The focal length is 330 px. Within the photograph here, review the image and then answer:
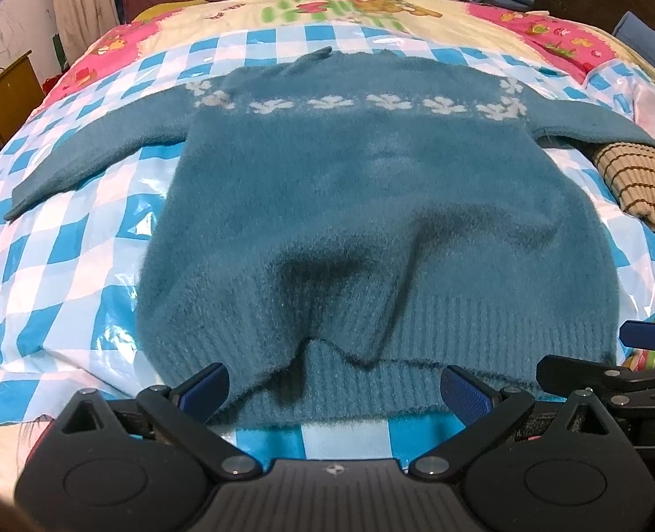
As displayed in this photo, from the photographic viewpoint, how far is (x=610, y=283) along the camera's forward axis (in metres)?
0.205

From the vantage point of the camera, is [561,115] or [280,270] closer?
[280,270]

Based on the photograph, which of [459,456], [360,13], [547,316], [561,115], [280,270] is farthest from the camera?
[360,13]

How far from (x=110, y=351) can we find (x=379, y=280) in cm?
19.3

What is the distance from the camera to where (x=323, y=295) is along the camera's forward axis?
19.2 centimetres

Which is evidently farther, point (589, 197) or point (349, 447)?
point (589, 197)

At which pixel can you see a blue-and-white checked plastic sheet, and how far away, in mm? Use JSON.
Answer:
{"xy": [63, 249], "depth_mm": 264}

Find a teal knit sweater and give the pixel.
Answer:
[367,196]

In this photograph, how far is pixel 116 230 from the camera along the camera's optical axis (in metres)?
0.263

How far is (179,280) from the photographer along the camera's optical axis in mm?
209

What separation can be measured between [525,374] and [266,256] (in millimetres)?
186

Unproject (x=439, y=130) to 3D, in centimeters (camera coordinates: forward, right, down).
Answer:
(33.4, 12.4, -15.4)

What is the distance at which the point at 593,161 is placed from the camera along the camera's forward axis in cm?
34.5

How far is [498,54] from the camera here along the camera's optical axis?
557mm

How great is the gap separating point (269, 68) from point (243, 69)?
3.8 cm

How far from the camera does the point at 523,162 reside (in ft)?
1.007

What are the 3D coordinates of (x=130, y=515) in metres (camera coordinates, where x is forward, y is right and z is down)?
(0.036, -0.034, 0.041)

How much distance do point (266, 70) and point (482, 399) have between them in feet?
1.611

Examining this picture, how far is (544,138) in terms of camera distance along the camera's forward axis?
353 millimetres
